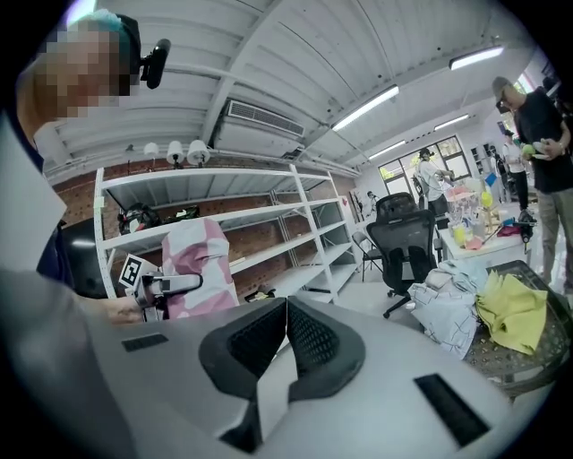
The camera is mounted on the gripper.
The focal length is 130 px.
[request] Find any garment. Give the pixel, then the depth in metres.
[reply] (199, 255), 0.23 m
